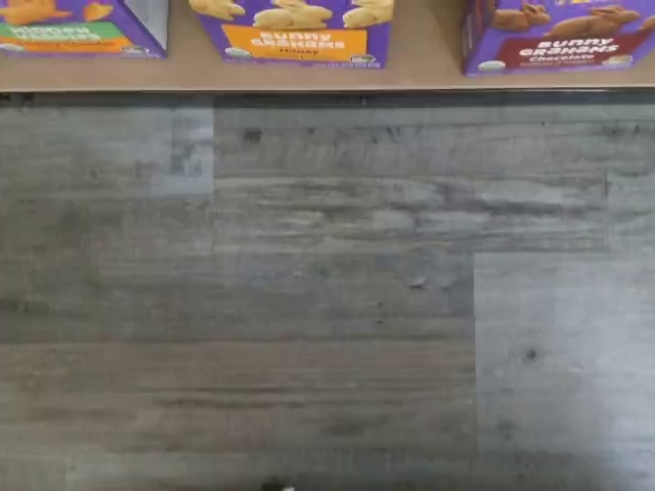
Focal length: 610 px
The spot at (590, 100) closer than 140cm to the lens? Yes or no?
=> yes
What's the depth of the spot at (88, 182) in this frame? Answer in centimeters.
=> Its depth is about 60.0cm.
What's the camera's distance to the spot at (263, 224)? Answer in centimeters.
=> About 59.2cm from the camera.
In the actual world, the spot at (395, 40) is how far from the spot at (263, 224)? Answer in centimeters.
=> They're about 20.5cm apart.
